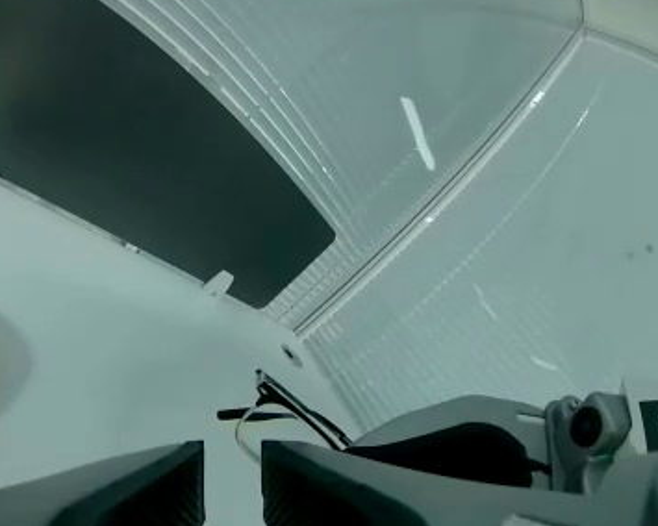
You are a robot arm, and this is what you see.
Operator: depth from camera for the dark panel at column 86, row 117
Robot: 23.0cm
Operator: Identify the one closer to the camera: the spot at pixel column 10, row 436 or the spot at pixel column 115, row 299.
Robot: the spot at pixel column 10, row 436
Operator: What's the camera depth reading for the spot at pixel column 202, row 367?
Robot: 29.3cm
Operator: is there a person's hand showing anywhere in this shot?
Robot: no, there's no hand in view.
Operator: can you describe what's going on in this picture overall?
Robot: it's a close view of smooth, pale surfaces with a greenish tint, with a big dark area at the upper left and a ridged, seamed section on the right. two gripper fingers with dark pads poke in from the bottom, next to some black and pale cables and a grey mechanical part.
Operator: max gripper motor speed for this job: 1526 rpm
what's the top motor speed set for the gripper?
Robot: 1526 rpm
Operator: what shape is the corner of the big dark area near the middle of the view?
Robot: it's rounded off.
